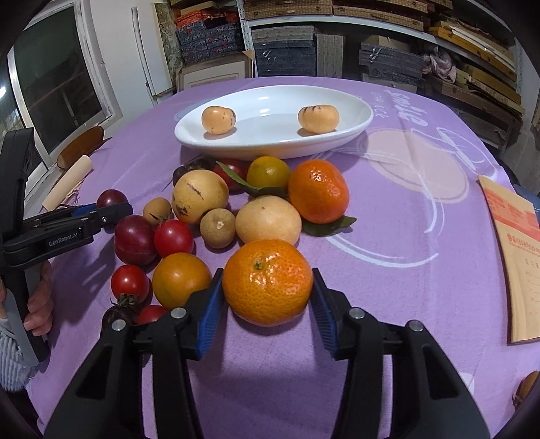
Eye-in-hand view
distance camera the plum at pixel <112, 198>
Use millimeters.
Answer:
About 166 millimeters
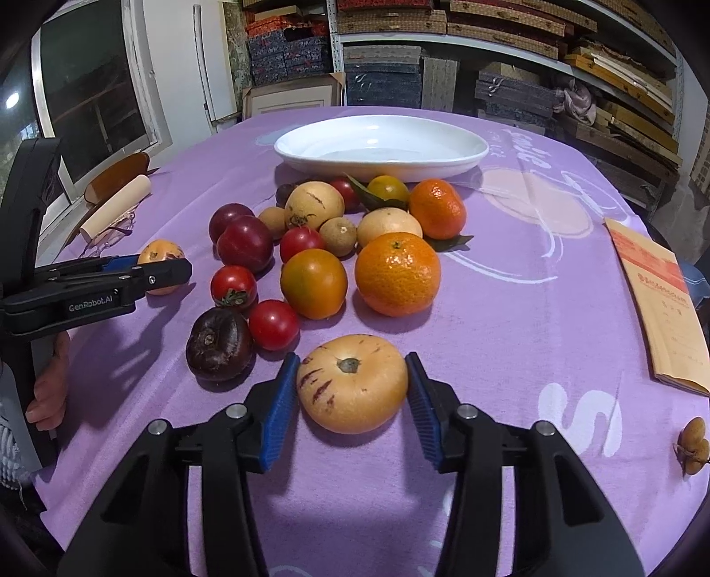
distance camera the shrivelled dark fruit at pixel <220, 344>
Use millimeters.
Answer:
About 127 millimeters
